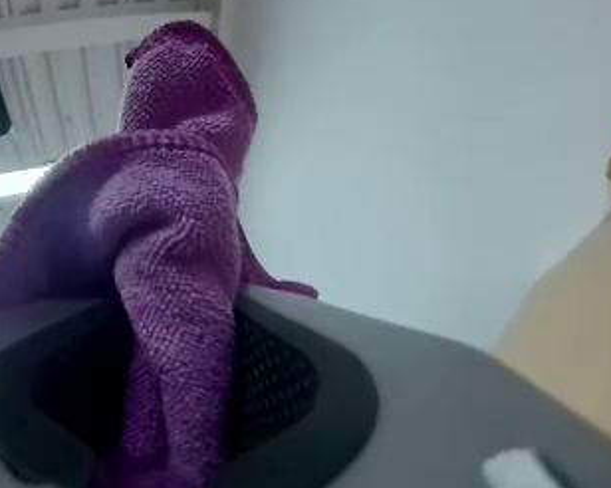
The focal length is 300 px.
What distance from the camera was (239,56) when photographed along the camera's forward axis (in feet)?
4.862

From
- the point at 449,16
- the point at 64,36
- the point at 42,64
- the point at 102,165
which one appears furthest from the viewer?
the point at 42,64

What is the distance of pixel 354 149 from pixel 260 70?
69.8 centimetres

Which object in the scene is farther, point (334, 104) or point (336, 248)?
point (336, 248)

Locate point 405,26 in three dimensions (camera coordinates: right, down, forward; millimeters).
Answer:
(361, -616, 806)

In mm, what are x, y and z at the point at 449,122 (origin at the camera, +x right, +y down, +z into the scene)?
(441, -320, 870)

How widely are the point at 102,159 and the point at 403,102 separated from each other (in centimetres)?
104.7

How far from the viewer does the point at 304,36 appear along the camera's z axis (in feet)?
3.609

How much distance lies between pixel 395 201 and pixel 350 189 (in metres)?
0.217

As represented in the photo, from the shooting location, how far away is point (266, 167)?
1.702 m

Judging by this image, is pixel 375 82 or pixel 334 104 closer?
pixel 375 82

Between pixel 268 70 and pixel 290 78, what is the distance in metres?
0.174

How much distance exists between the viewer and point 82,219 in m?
0.073

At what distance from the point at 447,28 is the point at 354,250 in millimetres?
921

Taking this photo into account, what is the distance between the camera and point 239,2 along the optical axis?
4.122 ft

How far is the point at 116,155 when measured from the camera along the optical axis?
0.071 meters

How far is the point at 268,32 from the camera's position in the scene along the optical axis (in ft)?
4.046

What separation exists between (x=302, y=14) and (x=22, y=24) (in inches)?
55.32

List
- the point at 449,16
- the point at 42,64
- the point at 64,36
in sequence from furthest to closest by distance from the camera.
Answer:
the point at 42,64 > the point at 64,36 > the point at 449,16

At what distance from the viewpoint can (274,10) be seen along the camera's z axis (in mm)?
1139

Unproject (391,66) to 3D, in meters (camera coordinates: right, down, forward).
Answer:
(0.319, -0.541, 0.911)

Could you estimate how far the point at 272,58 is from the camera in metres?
1.294
